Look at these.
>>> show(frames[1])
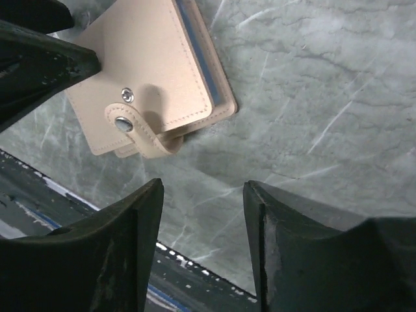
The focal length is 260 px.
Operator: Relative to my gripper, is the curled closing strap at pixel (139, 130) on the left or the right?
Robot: Pretty sure it's left.
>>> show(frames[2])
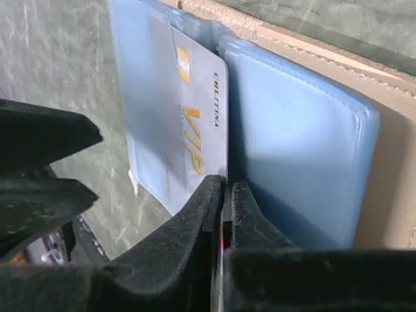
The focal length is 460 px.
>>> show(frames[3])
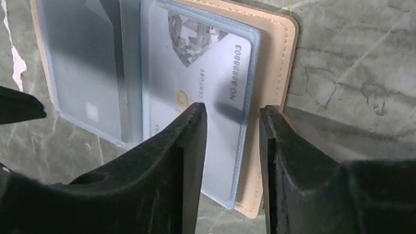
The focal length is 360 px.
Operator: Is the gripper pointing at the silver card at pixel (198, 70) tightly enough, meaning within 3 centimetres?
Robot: Yes.
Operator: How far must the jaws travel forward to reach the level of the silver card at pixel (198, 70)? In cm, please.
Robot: About 1.6 centimetres.
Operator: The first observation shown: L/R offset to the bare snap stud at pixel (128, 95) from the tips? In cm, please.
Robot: Maybe 4.5 centimetres left.
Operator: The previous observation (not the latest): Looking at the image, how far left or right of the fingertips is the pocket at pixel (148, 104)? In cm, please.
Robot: It comes to 3.6 centimetres left.
